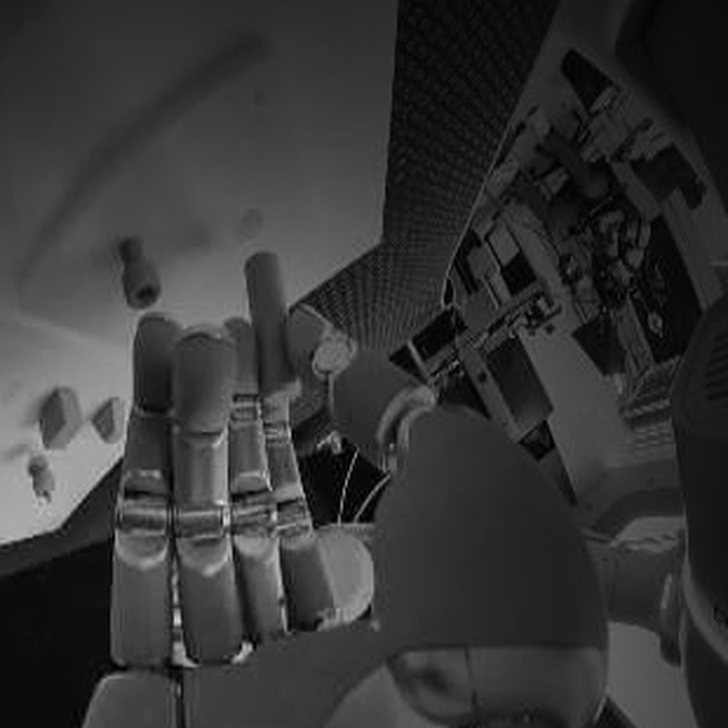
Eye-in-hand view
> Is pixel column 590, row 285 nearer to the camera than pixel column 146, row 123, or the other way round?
Pixel column 146, row 123
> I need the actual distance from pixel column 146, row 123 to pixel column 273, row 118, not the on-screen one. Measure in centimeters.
4.6 centimeters
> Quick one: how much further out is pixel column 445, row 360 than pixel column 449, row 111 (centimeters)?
105.6 centimeters
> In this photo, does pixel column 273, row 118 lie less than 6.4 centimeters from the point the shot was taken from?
Nope
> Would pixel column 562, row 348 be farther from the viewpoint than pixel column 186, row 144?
Yep
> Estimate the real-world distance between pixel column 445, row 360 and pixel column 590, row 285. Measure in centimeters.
197.5 centimeters
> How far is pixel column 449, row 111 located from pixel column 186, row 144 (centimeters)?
14.5 centimeters
